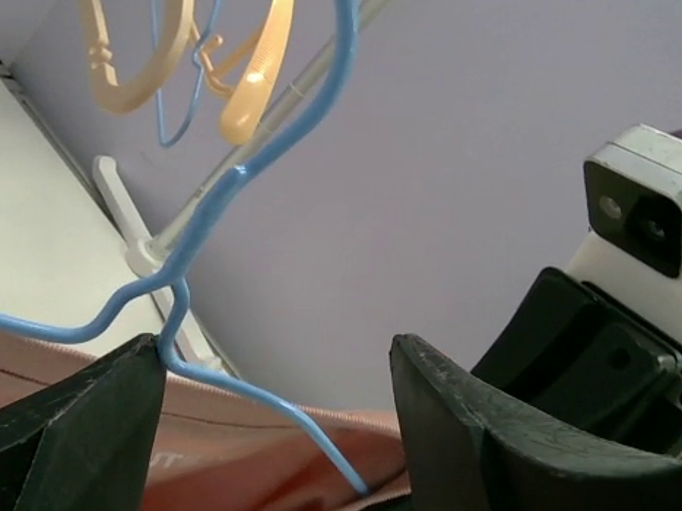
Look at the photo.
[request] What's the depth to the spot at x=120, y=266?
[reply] about 28.3 inches
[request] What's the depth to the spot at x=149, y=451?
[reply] about 5.1 inches
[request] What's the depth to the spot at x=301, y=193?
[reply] about 29.7 inches
